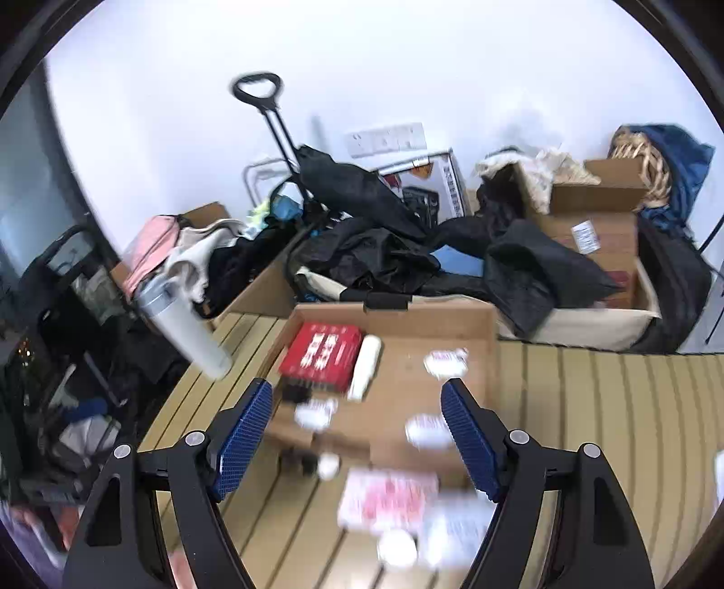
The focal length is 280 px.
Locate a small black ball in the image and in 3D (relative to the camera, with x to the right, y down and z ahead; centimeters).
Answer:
[294,393], at (-9.3, 12.8, 39.4)

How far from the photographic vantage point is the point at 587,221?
0.359 m

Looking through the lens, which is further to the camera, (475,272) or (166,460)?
(475,272)

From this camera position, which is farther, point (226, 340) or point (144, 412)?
point (144, 412)

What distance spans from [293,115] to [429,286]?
732 millimetres

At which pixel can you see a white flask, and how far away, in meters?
(183, 331), 0.406 meters

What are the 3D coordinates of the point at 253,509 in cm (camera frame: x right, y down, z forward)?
(-14.1, 27.4, 28.6)

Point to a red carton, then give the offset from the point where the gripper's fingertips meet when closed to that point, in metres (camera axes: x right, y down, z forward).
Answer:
(324, 351), offset (-0.051, 0.031, 0.287)

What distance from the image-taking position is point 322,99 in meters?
0.697

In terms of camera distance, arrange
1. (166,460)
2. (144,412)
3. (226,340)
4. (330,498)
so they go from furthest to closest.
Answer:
(144,412)
(226,340)
(330,498)
(166,460)

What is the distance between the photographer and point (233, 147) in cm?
91.1

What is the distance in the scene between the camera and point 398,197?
699 millimetres

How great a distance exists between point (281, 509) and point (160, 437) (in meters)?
0.320

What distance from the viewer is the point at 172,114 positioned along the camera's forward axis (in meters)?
0.844

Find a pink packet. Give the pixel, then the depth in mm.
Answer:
[389,499], 250 mm

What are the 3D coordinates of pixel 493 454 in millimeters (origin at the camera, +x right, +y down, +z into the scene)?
(41, 44, 67)

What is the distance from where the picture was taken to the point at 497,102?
0.519 m

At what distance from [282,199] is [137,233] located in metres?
1.049

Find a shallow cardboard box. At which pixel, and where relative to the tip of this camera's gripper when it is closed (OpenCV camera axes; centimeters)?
(484, 317), offset (17.4, -2.2, 22.4)

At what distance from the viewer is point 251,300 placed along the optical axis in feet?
2.250

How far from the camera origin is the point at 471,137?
627mm

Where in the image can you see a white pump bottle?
(364,372)

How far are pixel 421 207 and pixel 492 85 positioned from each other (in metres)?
0.428
